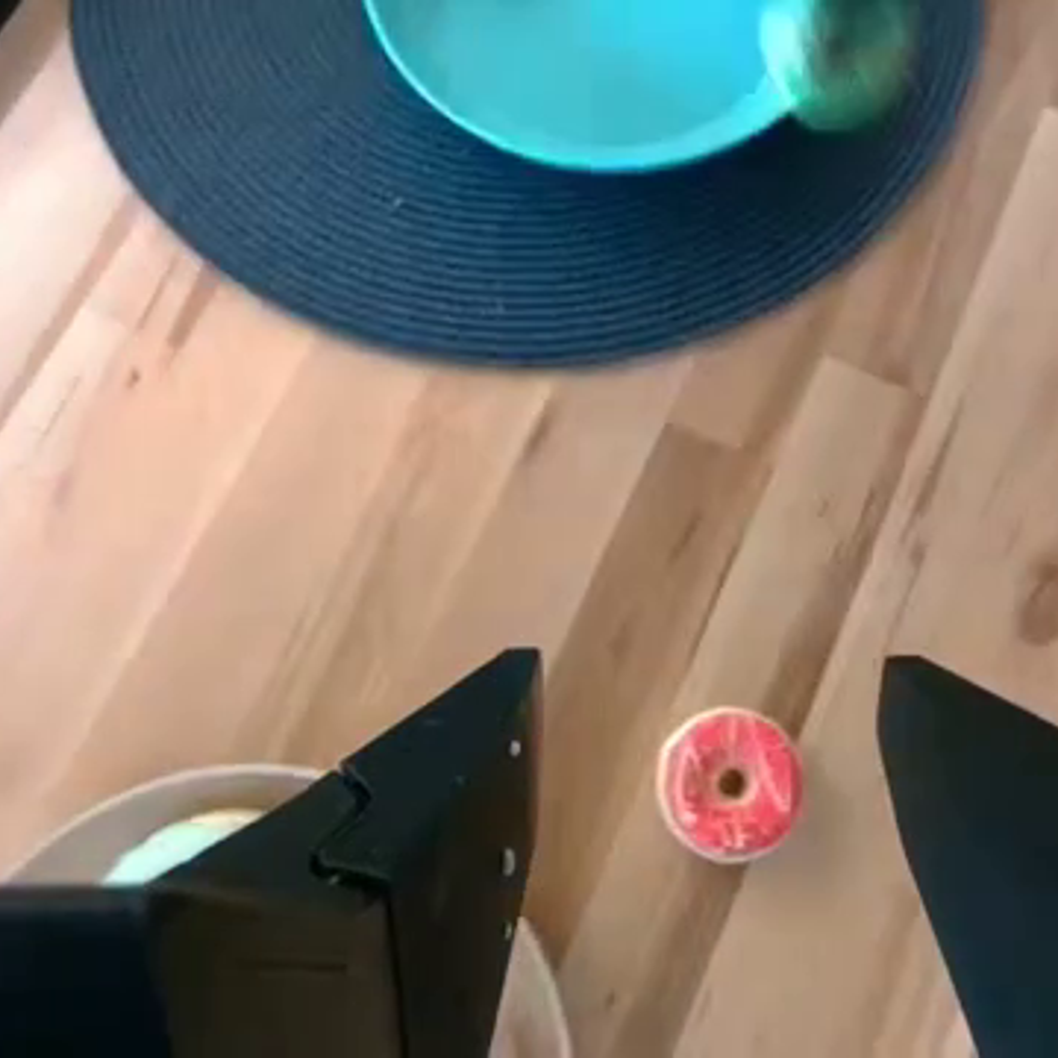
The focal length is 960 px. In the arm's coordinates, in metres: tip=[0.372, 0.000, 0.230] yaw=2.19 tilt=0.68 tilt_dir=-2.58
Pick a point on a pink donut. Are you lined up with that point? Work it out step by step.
Pink donut: at (730, 786)
Where the gripper would land, going straight down: (650, 812)
Offset right in the image ≈ 0.026 m
Offset up in the image ≈ 0.007 m
Image right, in the arm's axes = (cos(yaw), sin(yaw)) = (cos(2.19), sin(2.19)) = (-0.580, 0.814)
Image up, in the arm's axes = (-sin(yaw), cos(yaw)) = (-0.814, -0.580)
Move = offset right · image right + offset up · image up = 0.026 · (-0.580, 0.814) + 0.007 · (-0.814, -0.580) = (-0.021, 0.017) m
Goal = tip + move = (0.372, 0.000) + (-0.021, 0.017) = (0.351, 0.017) m
Length of the move = √((-0.021)² + 0.017²) = 0.027 m
Lined up (within 0.02 m)? 0.027 ≥ 0.02, so no
